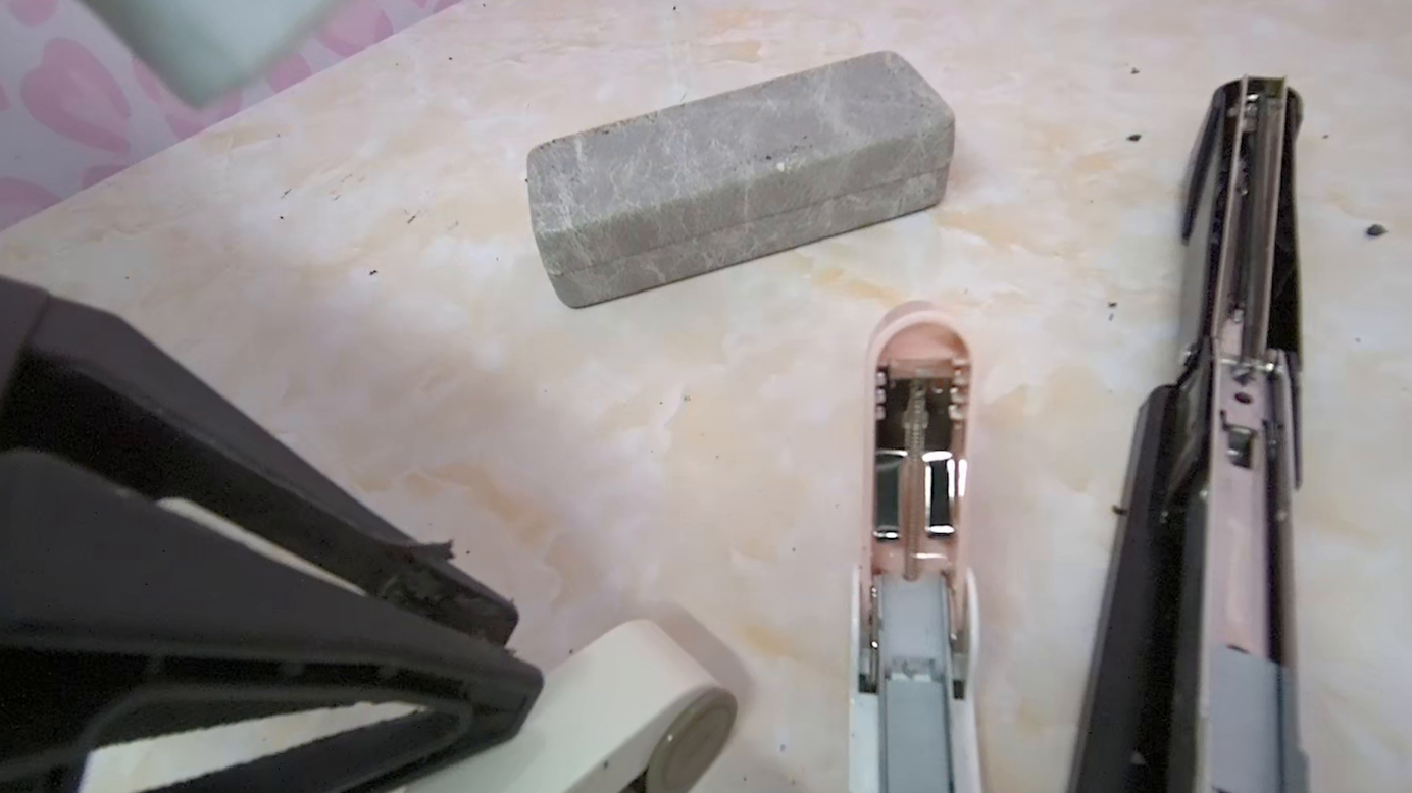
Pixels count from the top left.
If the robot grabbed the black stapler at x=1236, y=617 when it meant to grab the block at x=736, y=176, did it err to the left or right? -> Right.
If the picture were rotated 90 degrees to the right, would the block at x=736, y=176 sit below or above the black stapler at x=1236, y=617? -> Above.
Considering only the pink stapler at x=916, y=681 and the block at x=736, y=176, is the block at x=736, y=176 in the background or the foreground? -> The background.
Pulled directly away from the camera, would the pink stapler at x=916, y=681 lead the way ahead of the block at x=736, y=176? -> No.
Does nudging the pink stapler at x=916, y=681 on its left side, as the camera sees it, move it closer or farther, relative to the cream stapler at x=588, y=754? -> Farther.
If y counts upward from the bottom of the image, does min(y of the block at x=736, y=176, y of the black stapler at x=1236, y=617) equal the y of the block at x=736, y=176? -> No.
